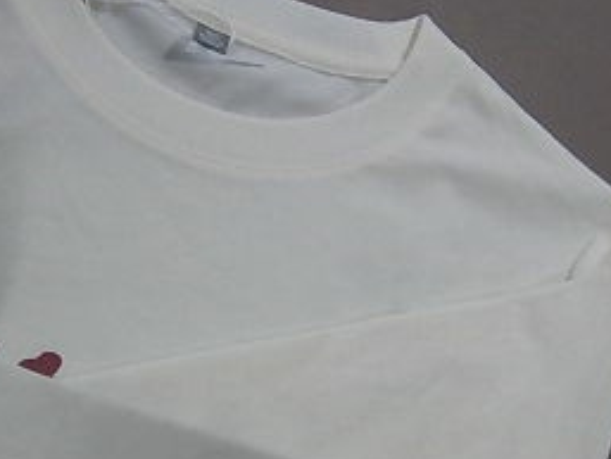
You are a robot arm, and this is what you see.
How far away does the spot at pixel [512, 445] sit from the point where this was shot? -> 0.442 meters, roughly.
What's the distance from my viewpoint to the collar at [215, 86]? -> Its depth is about 0.447 meters.
the depth at the spot at pixel [117, 341]? -> The spot at pixel [117, 341] sits about 0.399 meters away.
So how far away from us is the spot at pixel [291, 46] in this picture? -> Roughly 0.465 meters from the viewpoint.
Any idea how far the spot at pixel [512, 445] is from the collar at [215, 86]? -> Looks like 0.187 meters.
camera to the spot at pixel [569, 365] distance pls -> 0.464 meters, roughly.
